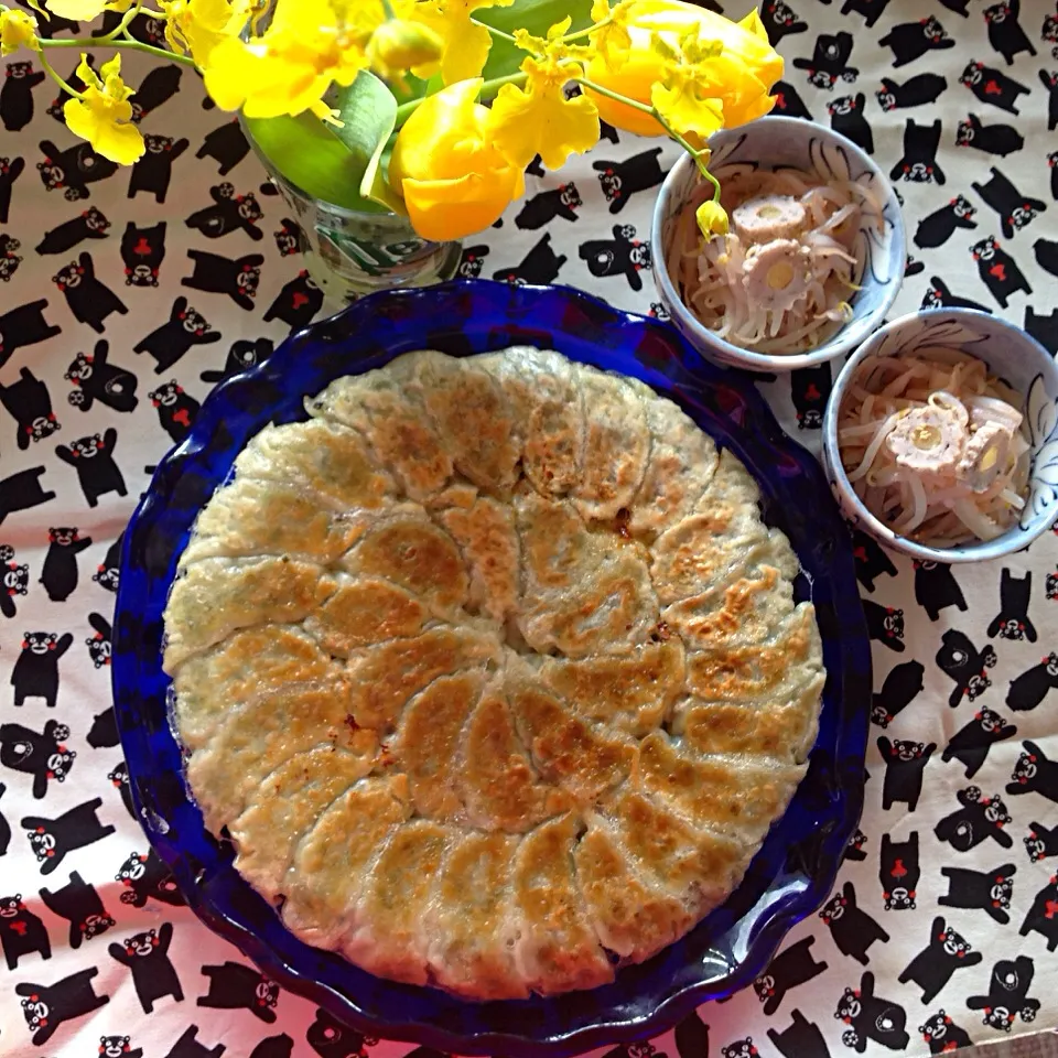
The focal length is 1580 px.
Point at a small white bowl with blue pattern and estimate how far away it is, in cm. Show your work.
Pixel: (829, 170)
Endpoints: (670, 170), (897, 291)
Apparent span = √((897 - 670)² + (291 - 170)²) = 257 px
True span ≈ 10.8 cm
Distance from the camera = focal length · true span / apparent span = 1580 · 10.8 / 257 = 66.4 cm
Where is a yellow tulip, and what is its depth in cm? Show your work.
Pixel: (452, 165)
Endpoints: (444, 88), (459, 238)
Apparent span = √((459 - 444)² + (238 - 88)²) = 151 px
True span ≈ 4.8 cm
Distance from the camera = focal length · true span / apparent span = 1580 · 4.8 / 151 = 50.2 cm
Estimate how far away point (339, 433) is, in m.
0.62
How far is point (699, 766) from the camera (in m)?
0.62
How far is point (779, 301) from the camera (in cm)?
65.2
